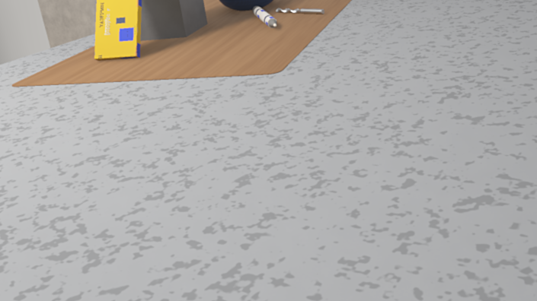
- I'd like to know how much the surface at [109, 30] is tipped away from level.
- 61 degrees
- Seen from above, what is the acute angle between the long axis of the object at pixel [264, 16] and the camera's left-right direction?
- 79 degrees
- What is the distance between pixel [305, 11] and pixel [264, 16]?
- 0.056 m
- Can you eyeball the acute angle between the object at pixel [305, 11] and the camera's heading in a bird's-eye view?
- 43 degrees
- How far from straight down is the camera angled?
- 68 degrees
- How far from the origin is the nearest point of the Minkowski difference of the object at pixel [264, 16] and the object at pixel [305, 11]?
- 0.016 m
